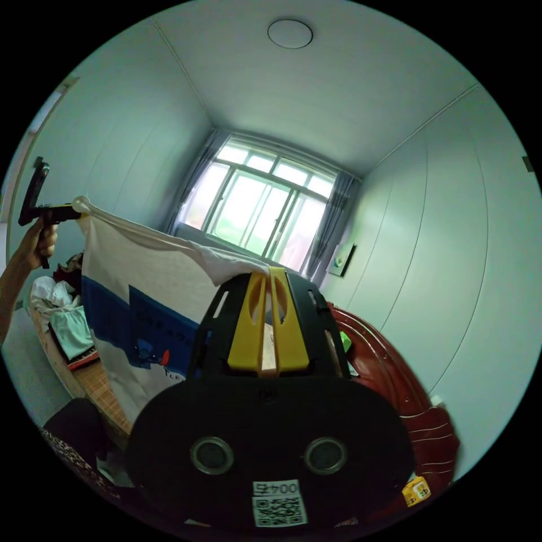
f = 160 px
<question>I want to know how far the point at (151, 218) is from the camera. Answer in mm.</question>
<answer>2042 mm from the camera.</answer>
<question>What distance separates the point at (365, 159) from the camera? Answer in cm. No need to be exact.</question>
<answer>Somewhere near 192 cm.</answer>
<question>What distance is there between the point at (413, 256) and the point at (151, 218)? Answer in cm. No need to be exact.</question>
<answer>I get 339 cm.</answer>
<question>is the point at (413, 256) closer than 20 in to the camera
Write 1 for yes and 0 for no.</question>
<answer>0</answer>
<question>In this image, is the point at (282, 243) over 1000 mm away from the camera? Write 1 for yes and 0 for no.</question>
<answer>1</answer>
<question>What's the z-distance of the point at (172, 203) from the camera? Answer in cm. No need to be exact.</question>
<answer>Roughly 236 cm from the viewpoint.</answer>
